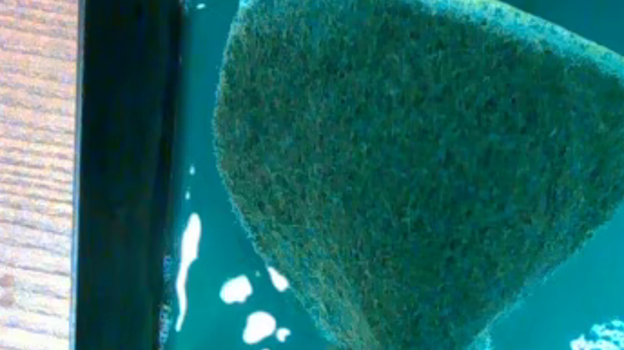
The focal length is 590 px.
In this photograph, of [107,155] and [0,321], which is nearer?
[107,155]

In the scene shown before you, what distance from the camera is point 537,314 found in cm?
15.7

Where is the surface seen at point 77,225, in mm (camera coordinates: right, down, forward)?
(-45, 10, 123)

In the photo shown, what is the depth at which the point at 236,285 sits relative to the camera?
0.535 feet

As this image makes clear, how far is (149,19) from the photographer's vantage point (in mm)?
135

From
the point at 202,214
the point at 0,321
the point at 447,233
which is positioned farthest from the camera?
the point at 0,321

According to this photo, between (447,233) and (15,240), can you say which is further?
(15,240)

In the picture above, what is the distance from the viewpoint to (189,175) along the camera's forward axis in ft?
0.513

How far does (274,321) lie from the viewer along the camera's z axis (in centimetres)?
16.4

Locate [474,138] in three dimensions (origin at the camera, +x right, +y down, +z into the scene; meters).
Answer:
(0.024, -0.005, 0.084)

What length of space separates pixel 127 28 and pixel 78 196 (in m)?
0.035

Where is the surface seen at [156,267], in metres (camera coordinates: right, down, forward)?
(-0.038, 0.023, 0.158)

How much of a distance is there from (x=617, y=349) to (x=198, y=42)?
0.140 m

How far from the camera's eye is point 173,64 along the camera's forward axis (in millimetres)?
147

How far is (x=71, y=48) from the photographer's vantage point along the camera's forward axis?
160mm

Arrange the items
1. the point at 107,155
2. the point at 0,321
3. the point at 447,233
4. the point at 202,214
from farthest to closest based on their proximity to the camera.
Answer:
the point at 0,321 → the point at 202,214 → the point at 107,155 → the point at 447,233

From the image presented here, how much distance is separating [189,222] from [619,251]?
11.5 cm

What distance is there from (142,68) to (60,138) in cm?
4.4

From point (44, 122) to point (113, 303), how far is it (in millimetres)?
55

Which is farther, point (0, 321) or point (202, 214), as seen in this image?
point (0, 321)

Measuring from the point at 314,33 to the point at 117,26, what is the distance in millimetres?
51

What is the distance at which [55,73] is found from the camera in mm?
162

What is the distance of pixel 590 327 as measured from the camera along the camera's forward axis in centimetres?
15.6
